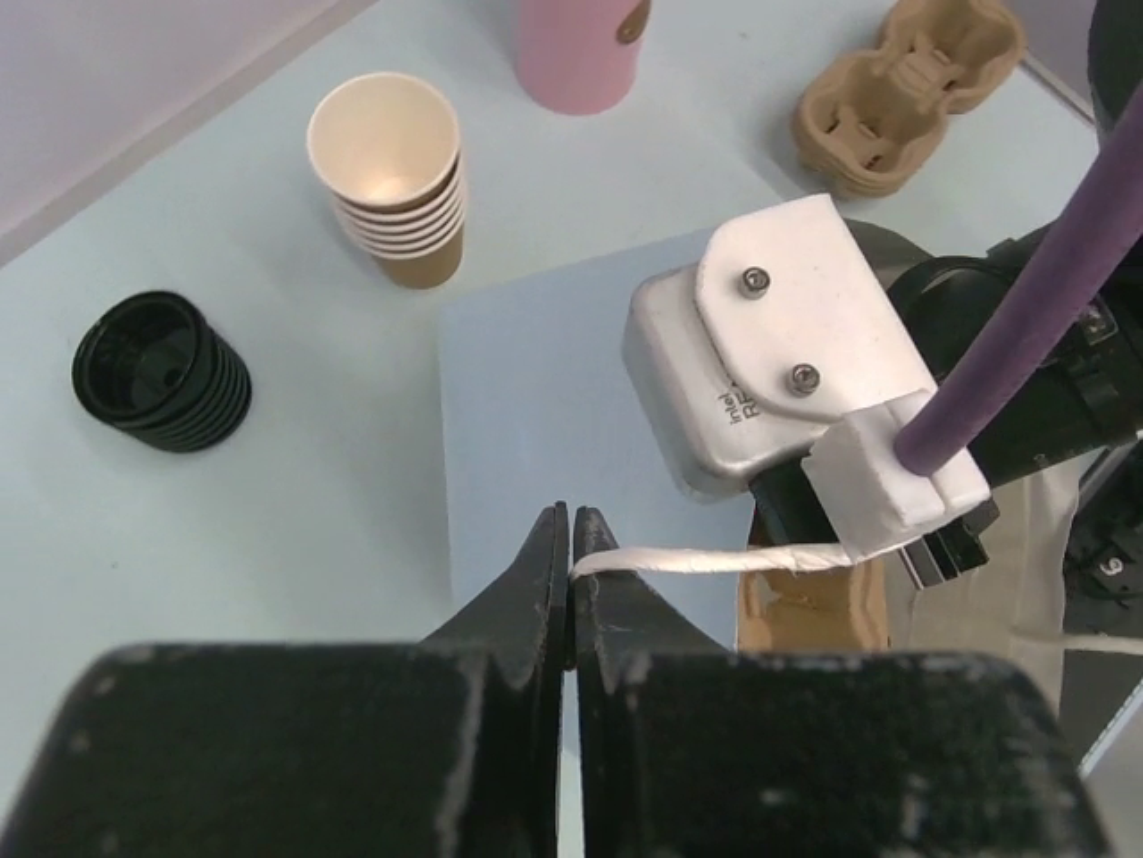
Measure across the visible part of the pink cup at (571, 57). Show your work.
Actual span ≈ 9.7 cm
Endpoints: (517, 57), (636, 57)
Apparent span = 636 − 517 = 119 px
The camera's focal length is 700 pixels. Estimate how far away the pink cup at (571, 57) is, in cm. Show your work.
Distance = focal length × actual span / apparent span = 700 × 9.7 / 119 = 57.1 cm
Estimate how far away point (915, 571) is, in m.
0.165
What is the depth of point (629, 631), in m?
0.081
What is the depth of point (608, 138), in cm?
58.7
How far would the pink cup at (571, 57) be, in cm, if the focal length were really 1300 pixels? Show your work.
Distance = focal length × actual span / apparent span = 1300 × 9.7 / 119 = 106.0 cm
